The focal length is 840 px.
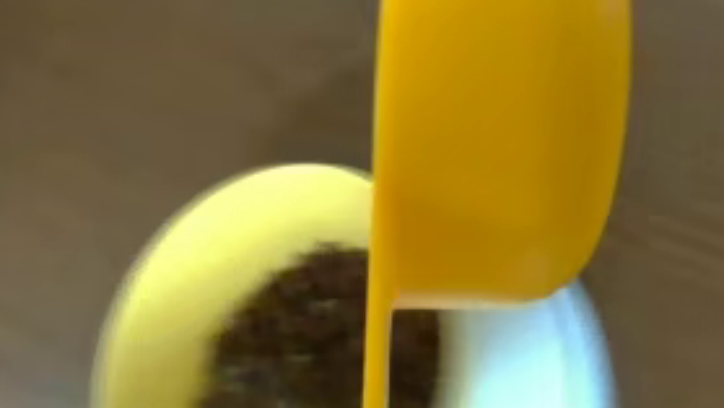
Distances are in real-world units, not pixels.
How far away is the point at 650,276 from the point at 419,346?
8.7cm

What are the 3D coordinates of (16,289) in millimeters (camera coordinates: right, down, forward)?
(-170, 42, 422)

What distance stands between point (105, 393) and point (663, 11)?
0.24 meters

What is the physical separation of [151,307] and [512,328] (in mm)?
117

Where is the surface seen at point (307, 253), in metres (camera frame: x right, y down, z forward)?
(-0.018, 0.017, 0.295)

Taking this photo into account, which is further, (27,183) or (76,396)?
(27,183)

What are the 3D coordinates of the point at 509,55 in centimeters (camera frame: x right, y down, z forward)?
(1.8, -1.8, 10.0)

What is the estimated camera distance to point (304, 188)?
26.5cm

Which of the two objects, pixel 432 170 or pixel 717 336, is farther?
pixel 717 336

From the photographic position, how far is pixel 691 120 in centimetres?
30.1

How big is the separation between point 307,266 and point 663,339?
0.12m

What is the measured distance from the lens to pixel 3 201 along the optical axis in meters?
0.45

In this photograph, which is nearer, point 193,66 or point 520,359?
point 520,359

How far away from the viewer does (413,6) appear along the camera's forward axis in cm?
9.9

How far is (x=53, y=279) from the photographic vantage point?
41.3 cm

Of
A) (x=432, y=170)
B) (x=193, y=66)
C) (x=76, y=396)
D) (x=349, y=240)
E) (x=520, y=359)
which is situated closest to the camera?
(x=432, y=170)

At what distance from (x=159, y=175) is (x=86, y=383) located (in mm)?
101

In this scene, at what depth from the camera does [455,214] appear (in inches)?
3.96

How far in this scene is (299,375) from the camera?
0.28 metres

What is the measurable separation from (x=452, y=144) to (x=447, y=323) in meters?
0.17

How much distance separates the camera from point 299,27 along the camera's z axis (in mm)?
403

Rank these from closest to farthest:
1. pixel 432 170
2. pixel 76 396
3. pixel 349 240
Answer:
1. pixel 432 170
2. pixel 349 240
3. pixel 76 396

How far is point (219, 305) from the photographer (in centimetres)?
29.6
